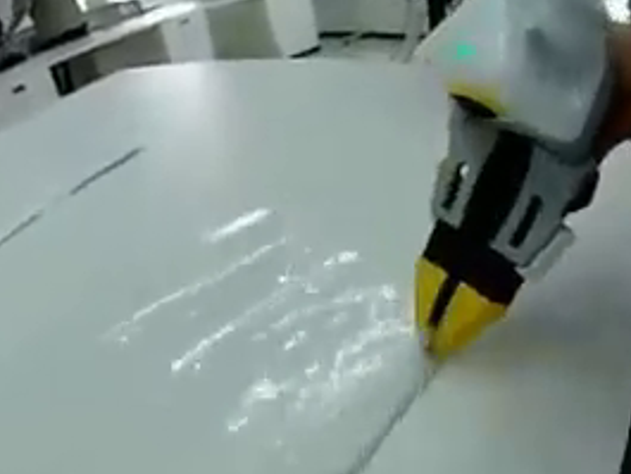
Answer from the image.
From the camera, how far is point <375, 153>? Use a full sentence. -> Point <375, 153> has a depth from the camera of 517 mm.
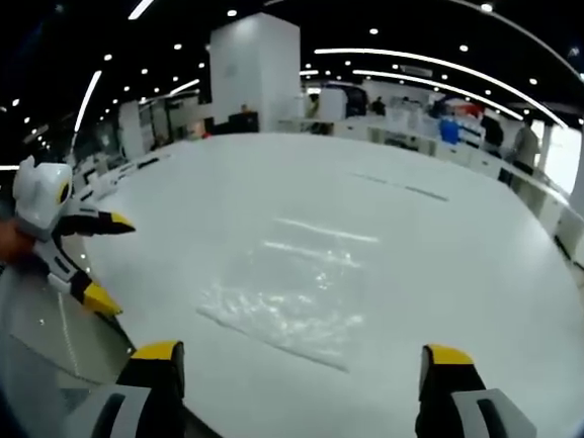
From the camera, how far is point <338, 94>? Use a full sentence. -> Point <338, 94> has a depth from the camera of 2186 mm.
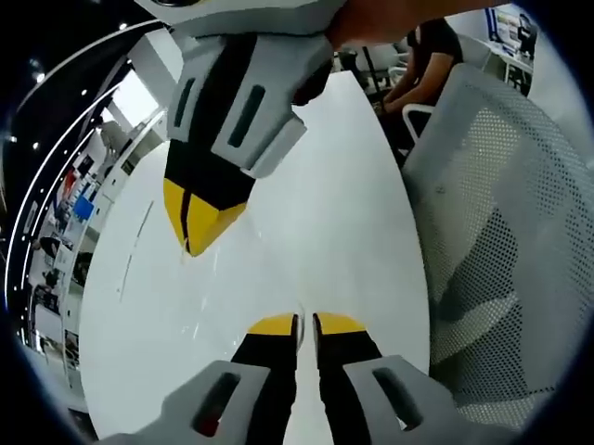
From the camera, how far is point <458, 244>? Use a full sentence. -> Point <458, 244> has a depth from the camera of 147 mm.
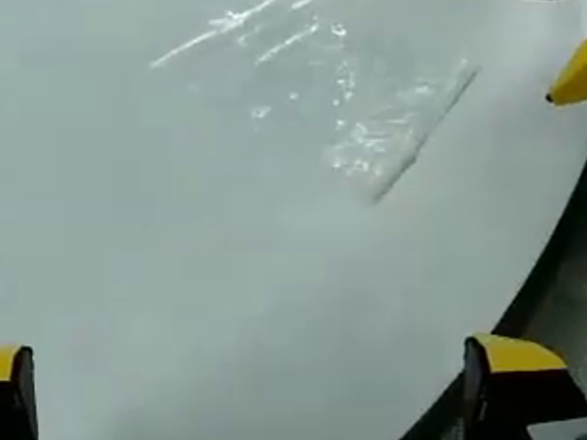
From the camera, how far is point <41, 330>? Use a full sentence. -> Point <41, 330> has a depth from the camera of 162 mm.
